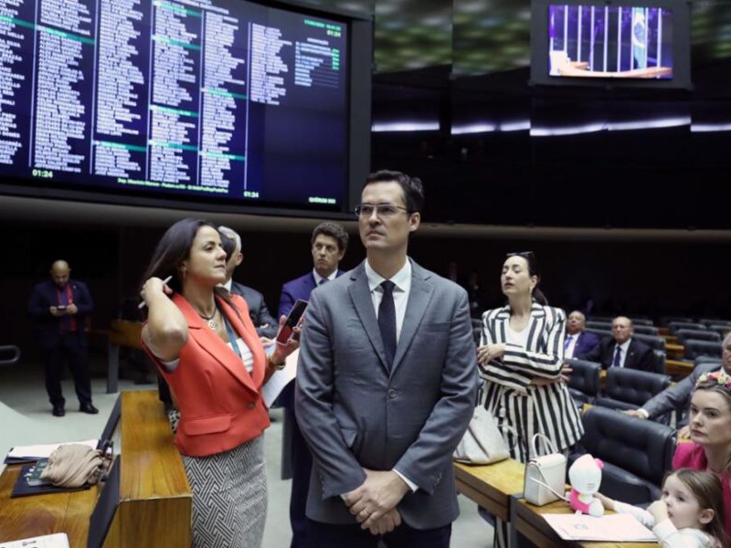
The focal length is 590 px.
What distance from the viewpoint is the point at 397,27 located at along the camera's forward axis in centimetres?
1019

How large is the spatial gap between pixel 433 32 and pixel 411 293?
32.4 feet

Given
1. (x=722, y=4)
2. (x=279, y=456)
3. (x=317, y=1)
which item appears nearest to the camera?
(x=279, y=456)

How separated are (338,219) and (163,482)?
18.4ft

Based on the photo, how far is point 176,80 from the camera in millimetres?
5679

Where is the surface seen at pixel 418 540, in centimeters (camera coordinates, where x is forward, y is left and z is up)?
(154, -14, -69)

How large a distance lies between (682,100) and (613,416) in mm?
11926

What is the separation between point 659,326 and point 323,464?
1352cm

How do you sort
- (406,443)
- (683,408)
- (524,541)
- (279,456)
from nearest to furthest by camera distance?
(406,443) → (524,541) → (683,408) → (279,456)

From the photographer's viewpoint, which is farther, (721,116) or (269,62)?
(721,116)

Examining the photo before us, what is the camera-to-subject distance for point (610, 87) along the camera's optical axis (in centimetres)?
1113

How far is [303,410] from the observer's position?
1571 mm

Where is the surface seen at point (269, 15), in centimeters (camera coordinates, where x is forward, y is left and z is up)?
(620, 101, 270)

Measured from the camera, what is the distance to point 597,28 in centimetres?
1064

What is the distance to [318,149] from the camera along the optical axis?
6.58 metres

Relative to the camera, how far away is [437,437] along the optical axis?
151cm

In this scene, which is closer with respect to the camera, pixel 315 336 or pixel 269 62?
pixel 315 336

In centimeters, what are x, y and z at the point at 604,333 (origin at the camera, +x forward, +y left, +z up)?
(705, -284, -71)

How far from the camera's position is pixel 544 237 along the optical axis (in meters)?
14.1

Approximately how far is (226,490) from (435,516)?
1.95 feet

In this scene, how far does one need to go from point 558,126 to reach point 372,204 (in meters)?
11.4

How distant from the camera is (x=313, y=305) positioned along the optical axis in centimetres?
165

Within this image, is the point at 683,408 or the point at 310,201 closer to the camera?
the point at 683,408
